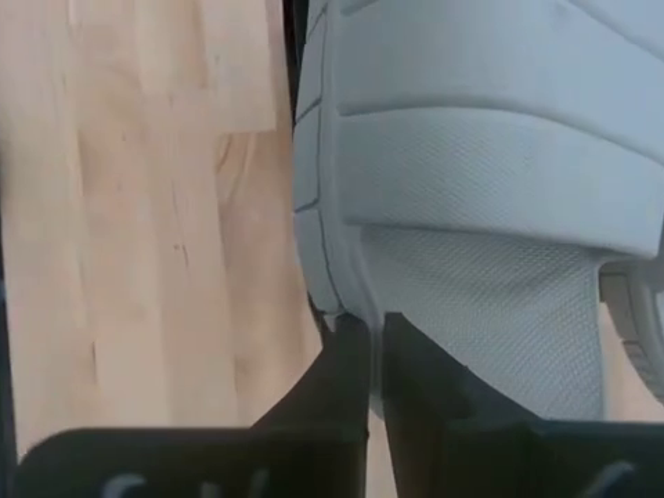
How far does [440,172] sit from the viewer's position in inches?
4.48

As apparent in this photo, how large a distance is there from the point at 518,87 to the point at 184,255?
25.1cm

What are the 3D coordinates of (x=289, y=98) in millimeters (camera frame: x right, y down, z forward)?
(-30, -108, 322)

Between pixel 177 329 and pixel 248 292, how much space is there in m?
0.05

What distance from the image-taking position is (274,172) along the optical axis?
31.8cm

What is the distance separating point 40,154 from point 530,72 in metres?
0.32

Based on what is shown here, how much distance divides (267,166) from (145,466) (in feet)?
0.97

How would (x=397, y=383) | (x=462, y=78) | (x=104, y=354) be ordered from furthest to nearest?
(x=104, y=354)
(x=462, y=78)
(x=397, y=383)

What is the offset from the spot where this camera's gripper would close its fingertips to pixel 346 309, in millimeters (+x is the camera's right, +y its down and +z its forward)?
(-7, -4, 4)

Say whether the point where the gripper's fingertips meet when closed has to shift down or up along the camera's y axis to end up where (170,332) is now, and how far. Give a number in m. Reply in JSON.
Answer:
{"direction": "down", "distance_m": 0.038}

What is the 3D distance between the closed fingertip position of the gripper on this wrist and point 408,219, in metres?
0.03

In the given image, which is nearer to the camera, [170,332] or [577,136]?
[577,136]

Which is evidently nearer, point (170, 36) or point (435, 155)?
point (435, 155)

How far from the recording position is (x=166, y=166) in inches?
12.30

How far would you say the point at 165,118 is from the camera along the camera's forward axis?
0.31 meters

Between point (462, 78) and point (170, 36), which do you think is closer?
point (462, 78)

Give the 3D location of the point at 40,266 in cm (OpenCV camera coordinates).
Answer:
(-19.8, 1.2, 30.3)

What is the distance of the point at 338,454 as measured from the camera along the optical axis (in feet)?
0.11

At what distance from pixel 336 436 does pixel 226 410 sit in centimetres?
29.8

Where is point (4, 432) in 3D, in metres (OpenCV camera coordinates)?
(-0.219, 0.123, 0.296)

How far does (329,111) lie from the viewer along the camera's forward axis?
0.397ft

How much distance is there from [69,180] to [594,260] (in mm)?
316

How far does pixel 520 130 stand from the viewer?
0.11 m

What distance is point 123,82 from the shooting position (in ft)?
1.03

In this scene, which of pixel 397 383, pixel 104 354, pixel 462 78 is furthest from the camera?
pixel 104 354

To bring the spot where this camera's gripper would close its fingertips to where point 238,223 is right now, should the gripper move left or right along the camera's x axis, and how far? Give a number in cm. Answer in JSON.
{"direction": "left", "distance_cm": 7.6}

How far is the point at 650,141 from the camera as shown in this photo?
5.16 inches
